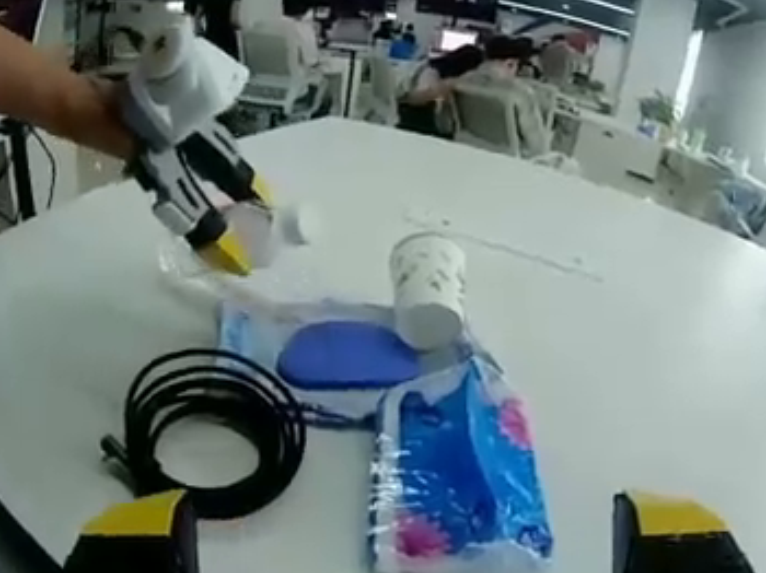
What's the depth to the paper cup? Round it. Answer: 36cm.
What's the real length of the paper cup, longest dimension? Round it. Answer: 10cm.
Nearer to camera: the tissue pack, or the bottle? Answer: The tissue pack.
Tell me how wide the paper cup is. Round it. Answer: 6cm.
